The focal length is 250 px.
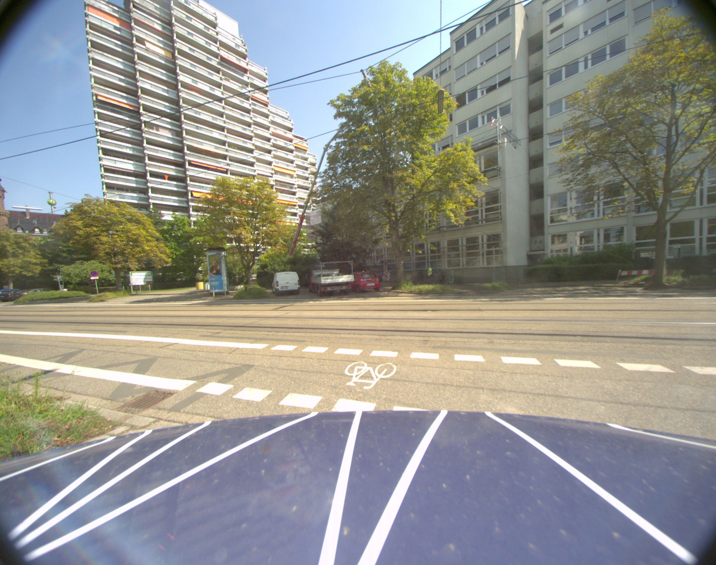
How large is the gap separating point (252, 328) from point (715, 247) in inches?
1275

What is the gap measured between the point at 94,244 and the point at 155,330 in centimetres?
2676

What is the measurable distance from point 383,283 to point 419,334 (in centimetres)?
1762

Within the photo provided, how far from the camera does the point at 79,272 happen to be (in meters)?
37.6

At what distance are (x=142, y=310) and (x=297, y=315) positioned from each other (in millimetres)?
11094

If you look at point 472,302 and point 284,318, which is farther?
point 472,302

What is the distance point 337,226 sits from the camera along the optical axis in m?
17.5

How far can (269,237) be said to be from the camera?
21.8 m

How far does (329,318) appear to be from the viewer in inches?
341

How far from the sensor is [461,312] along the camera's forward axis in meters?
8.04

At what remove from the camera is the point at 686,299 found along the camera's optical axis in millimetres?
8669

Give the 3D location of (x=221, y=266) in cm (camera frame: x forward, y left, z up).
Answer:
(2194, 1202, 166)

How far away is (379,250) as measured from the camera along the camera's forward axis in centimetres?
3206

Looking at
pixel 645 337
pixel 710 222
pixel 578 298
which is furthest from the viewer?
pixel 710 222

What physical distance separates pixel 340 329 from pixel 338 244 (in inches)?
573

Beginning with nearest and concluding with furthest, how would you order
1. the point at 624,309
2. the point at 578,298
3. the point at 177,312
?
the point at 624,309, the point at 578,298, the point at 177,312

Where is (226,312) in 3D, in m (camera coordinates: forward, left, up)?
(11.92, 6.31, -1.27)

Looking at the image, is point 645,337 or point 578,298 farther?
point 578,298

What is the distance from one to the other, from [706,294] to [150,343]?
64.0ft

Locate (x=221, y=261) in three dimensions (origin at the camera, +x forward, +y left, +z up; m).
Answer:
(21.97, 12.07, 2.06)

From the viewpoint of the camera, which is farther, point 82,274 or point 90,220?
point 82,274

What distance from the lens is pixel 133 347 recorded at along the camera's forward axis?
21.2ft

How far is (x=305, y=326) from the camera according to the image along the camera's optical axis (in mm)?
7676
